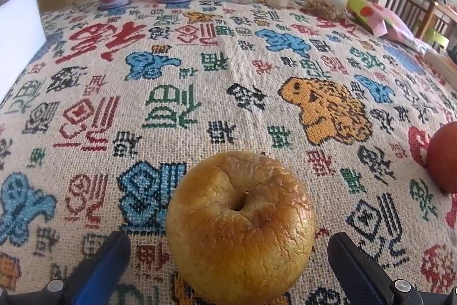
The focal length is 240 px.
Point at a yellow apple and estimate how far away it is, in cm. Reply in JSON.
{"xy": [240, 229], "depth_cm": 8.0}
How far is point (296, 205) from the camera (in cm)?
8.7
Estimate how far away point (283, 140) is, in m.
0.178
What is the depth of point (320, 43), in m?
0.300
